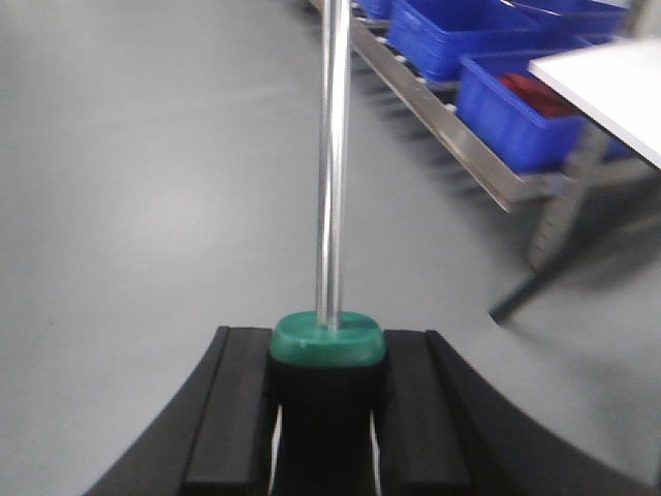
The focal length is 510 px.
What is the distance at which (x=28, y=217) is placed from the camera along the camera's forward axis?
1.69 m

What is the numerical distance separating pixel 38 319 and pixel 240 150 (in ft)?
2.99

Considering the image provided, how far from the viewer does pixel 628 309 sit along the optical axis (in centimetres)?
149.1

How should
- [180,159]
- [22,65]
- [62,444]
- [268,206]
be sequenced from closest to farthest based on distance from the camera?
[62,444] → [268,206] → [180,159] → [22,65]

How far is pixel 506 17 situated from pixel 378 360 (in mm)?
1979

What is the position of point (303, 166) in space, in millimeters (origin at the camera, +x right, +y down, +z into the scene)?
(-102, -235, 1929)

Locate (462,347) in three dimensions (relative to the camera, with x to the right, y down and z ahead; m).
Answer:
(0.357, 0.321, 1.393)

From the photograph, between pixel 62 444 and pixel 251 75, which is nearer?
pixel 62 444

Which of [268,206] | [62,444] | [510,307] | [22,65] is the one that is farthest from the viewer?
[22,65]

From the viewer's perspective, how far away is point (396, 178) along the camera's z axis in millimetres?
1891

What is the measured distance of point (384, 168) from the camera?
6.330 ft

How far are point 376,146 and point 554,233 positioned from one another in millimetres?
804

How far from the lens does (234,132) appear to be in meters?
2.07

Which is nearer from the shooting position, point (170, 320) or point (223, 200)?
point (170, 320)

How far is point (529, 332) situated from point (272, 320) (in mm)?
715

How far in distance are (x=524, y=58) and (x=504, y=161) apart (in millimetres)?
366

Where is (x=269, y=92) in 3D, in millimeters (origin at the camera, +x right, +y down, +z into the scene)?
(-272, -609, 2289)

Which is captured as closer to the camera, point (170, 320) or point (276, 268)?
point (170, 320)

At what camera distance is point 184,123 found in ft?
6.86

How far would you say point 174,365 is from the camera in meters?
1.34

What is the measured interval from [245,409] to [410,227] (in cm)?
165.1

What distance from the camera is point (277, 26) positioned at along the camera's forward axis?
274.1cm

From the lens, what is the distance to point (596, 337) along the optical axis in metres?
1.42
